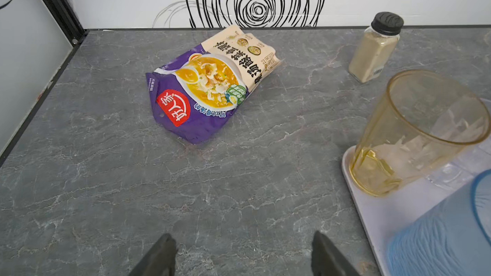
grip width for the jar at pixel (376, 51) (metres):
0.054
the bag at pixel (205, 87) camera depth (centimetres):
39.5
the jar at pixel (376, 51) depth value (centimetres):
37.3
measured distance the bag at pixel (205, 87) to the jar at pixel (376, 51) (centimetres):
28.4
